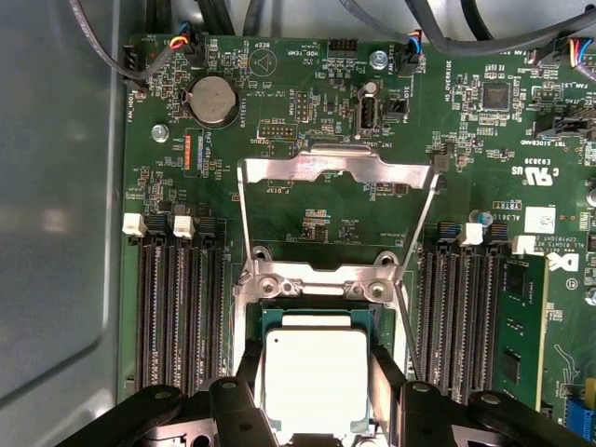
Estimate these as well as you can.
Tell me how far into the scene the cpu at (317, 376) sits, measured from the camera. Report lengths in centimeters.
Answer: approx. 15.2 centimeters
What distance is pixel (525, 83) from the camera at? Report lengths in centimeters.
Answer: approx. 16.2 centimeters
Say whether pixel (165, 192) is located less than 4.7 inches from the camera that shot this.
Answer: no
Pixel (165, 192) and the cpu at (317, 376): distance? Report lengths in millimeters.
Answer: approx. 104 millimeters
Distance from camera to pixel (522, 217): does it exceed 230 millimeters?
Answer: no
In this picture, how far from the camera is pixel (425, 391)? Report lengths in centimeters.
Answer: approx. 10.3 centimeters
